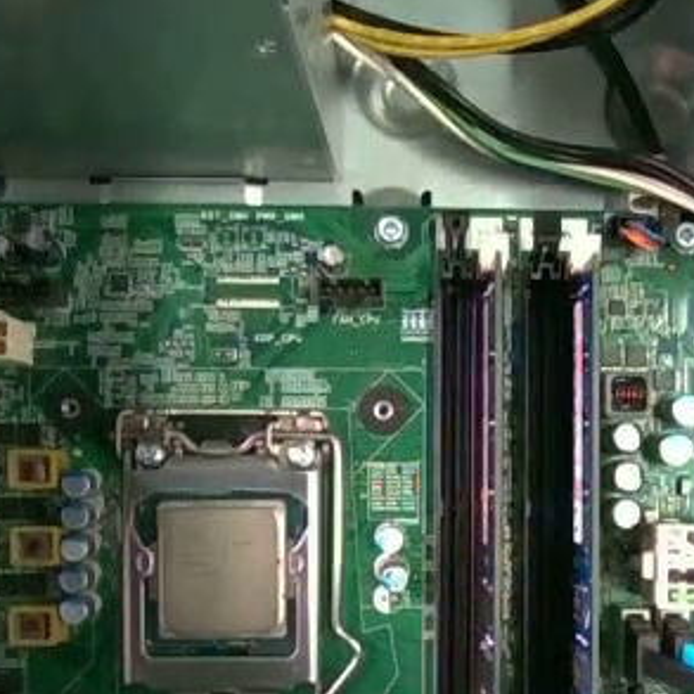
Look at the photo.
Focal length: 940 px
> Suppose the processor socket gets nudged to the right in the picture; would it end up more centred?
yes
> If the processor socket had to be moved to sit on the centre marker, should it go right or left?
right
